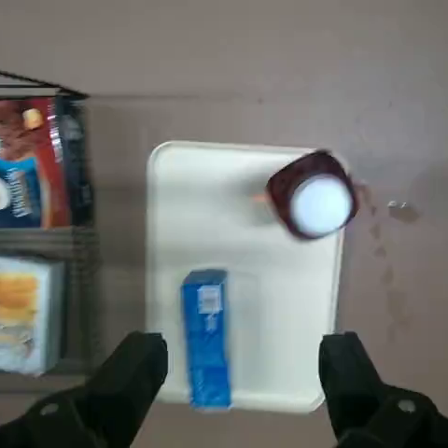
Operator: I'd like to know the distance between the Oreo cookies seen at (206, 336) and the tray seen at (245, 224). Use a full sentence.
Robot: The Oreo cookies and the tray are 6.1 in apart.
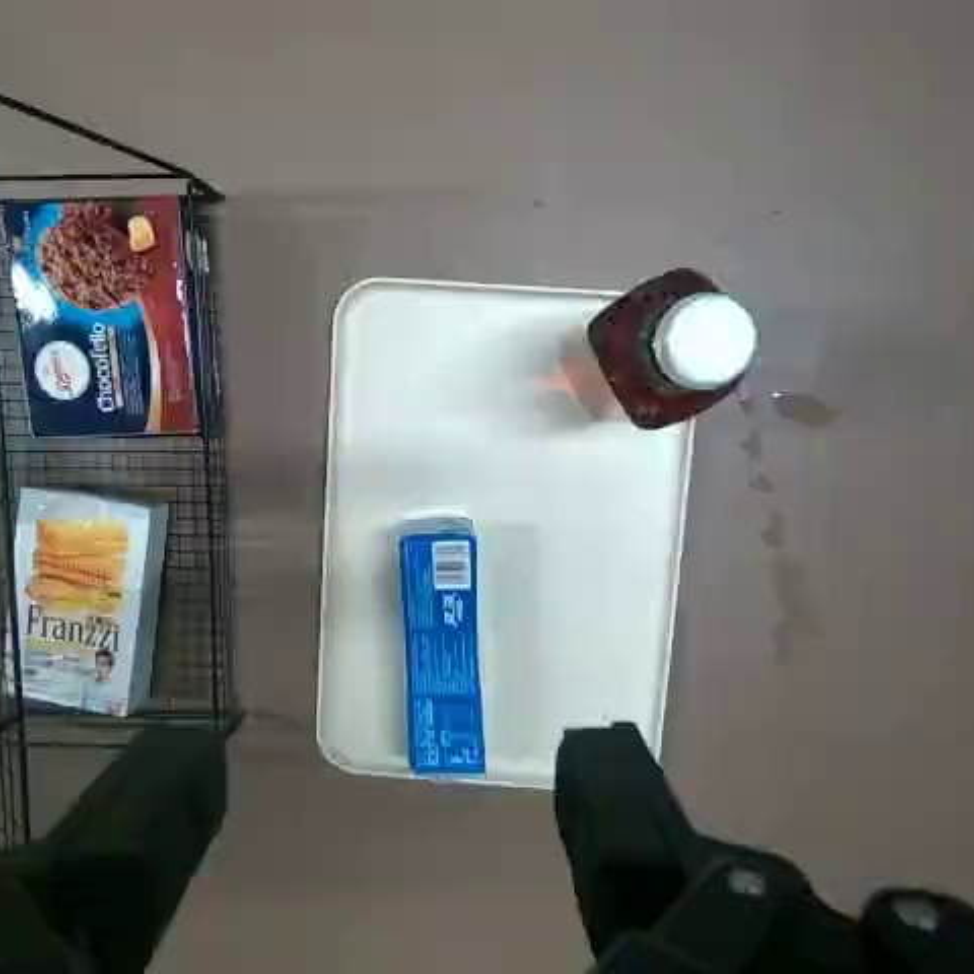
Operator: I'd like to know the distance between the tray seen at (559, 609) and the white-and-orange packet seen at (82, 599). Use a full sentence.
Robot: The tray and the white-and-orange packet are 13.7 in apart.
